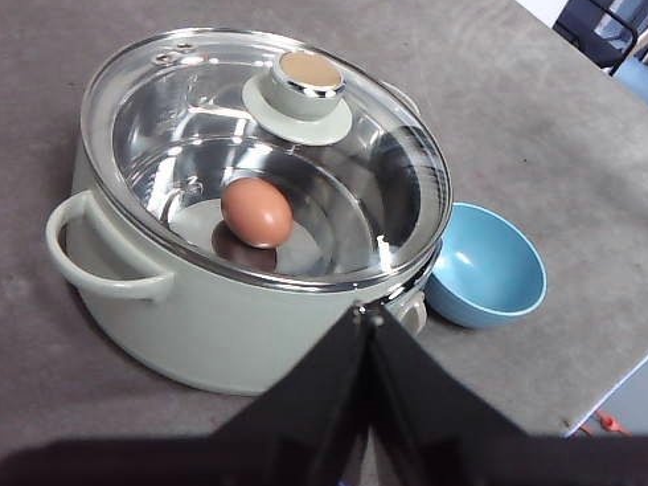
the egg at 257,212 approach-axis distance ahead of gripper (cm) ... 27.2
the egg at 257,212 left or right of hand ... left
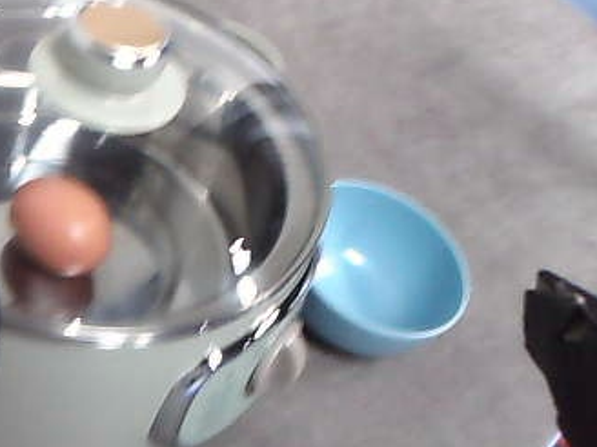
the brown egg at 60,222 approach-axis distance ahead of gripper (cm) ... 25.5
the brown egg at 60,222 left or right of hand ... left
